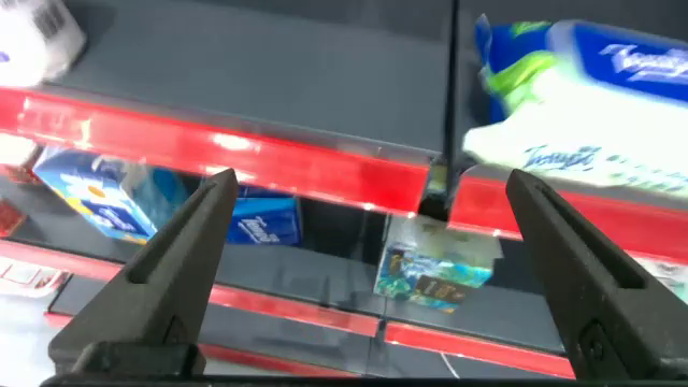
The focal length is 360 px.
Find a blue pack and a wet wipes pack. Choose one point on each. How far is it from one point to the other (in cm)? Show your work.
Blue pack: pixel (127, 195), depth ≈ 51.6 cm
Wet wipes pack: pixel (586, 80), depth ≈ 20.1 cm
Offset across the image ≈ 45.7 cm
Depth offset = 51.6 - 20.1 = 31.5 cm
Total distance = sqrt(offset across the image^2 + depth offset^2) = sqrt(45.7^2 + 31.5^2) = 55.5 cm
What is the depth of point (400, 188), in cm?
25.1
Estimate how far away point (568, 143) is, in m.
0.211
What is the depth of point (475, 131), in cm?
20.5
